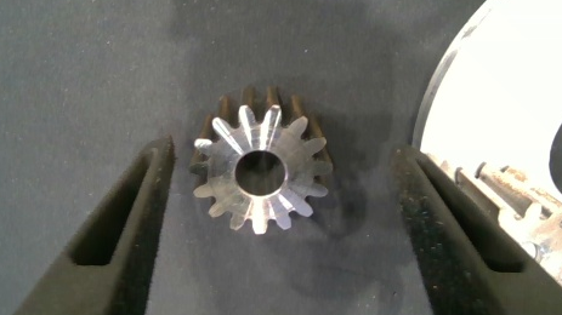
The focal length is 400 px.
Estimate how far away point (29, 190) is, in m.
0.15
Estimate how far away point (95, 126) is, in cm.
13.5
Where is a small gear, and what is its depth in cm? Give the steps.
Location: (264, 167)
Opposite edges: (208, 169), (331, 169)
Size in pixels = 331 - 208 = 123 px
Real size ≈ 3.5 cm
Distance = focal length × real size / size in pixels = 400 × 3.5 / 123 = 11.4 cm
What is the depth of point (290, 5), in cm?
11.9
